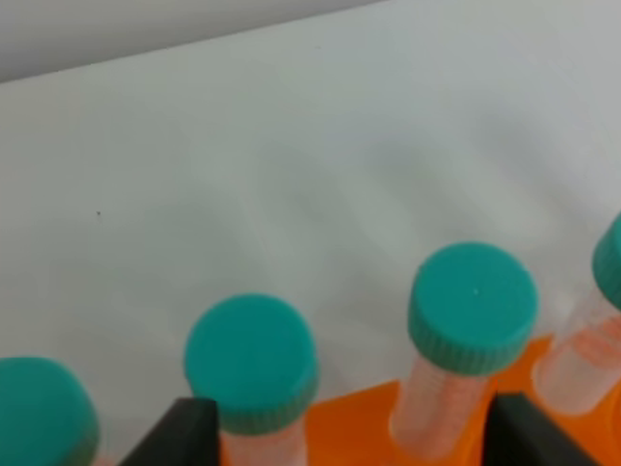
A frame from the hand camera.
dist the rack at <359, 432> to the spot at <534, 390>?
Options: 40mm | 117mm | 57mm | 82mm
40mm

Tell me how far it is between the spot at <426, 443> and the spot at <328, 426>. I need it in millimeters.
22mm.

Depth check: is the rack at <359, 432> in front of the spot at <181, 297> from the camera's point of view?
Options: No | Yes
Yes

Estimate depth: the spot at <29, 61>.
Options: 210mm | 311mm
311mm

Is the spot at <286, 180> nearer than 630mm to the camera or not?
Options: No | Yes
Yes

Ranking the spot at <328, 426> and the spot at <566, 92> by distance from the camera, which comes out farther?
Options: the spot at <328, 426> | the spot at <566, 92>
the spot at <566, 92>

